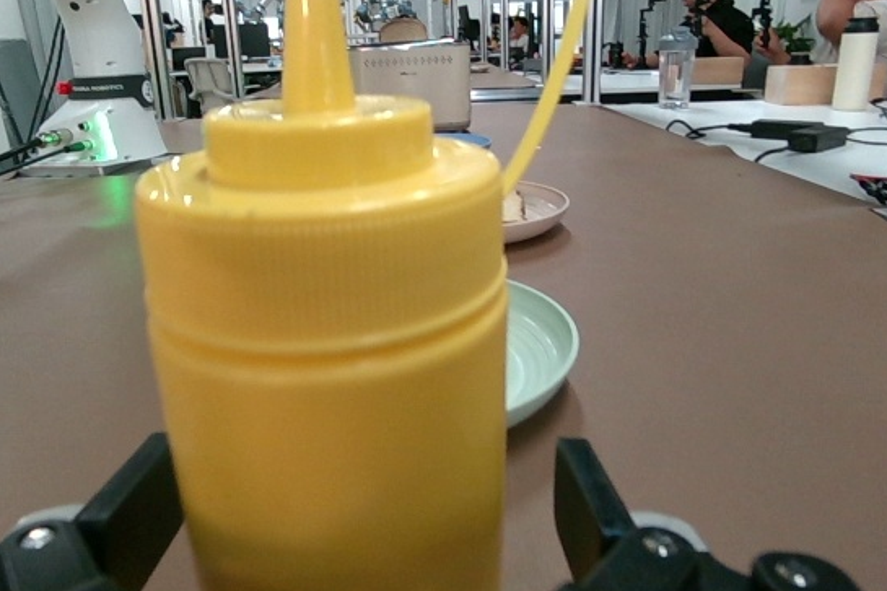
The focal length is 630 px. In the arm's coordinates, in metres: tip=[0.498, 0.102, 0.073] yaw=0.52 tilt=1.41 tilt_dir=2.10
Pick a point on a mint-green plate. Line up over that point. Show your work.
Mint-green plate: pixel (534, 349)
Going straight down, the gripper lands: below the picture
Offset right in the picture ~ 0.076 m
Offset up in the picture ~ 0.183 m
Picture right, in the arm's axes = (cos(yaw), sin(yaw)) = (cos(0.52), sin(0.52)) = (0.868, 0.497)
Picture up, in the arm's axes = (-sin(yaw), cos(yaw)) = (-0.497, 0.868)
Move = offset right * picture right + offset up * picture up = 0.076 * (0.868, 0.497) + 0.183 * (-0.497, 0.868) = (-0.025, 0.197) m
Goal = tip + move = (0.498, 0.102) + (-0.025, 0.197) = (0.473, 0.299) m
Distance to move = sqrt((-0.025)**2 + 0.197**2) = 0.199 m
Lined up before the move (within 0.02 m)? 0.199 >= 0.02, so no
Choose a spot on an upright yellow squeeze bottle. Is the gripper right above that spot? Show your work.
Upright yellow squeeze bottle: pixel (326, 365)
Going straight down, the gripper lands: below the picture
Offset right in the picture ~ 0.001 m
Offset up in the picture ~ -0.066 m, ignoring height (the point only appears above the landing spot because of the viewpoint)
Picture right, in the arm's axes = (cos(yaw), sin(yaw)) = (cos(0.52), sin(0.52)) = (0.868, 0.497)
Picture up, in the arm's axes = (-sin(yaw), cos(yaw)) = (-0.497, 0.868)
Move = offset right * picture right + offset up * picture up = 0.001 * (0.868, 0.497) + (-0.066) * (-0.497, 0.868) = (0.034, -0.057) m
Goal = tip + move = (0.498, 0.102) + (0.034, -0.057) = (0.532, 0.045) m
Distance to move = sqrt(0.034**2 + (-0.057)**2) = 0.066 m
Lined up (within 0.02 m)? 0.066 >= 0.02, so no
